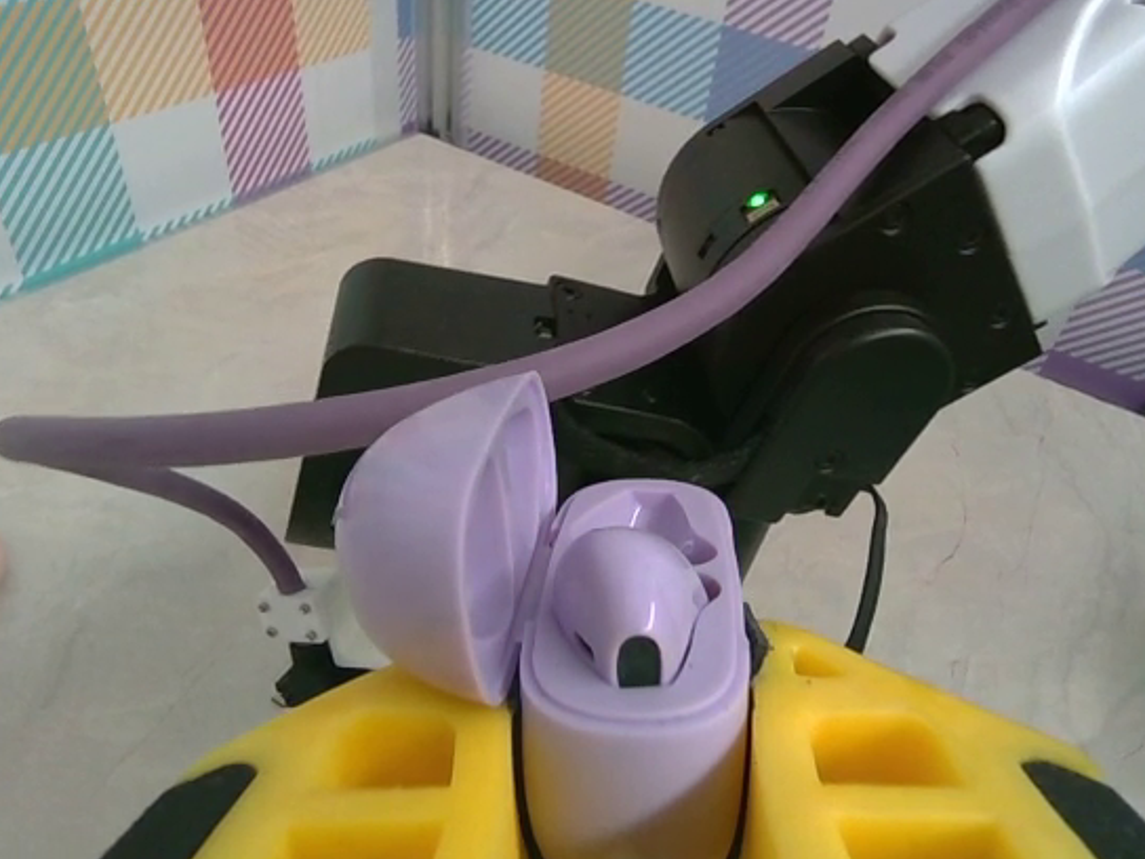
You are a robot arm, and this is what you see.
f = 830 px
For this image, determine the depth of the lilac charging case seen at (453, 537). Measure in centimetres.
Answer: Roughly 6.3 cm from the viewpoint.
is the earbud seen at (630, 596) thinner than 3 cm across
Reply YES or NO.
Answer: YES
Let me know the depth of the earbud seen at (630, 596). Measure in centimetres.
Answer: Roughly 6.8 cm.
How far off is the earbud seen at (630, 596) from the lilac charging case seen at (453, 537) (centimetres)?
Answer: It comes to 1.5 cm.
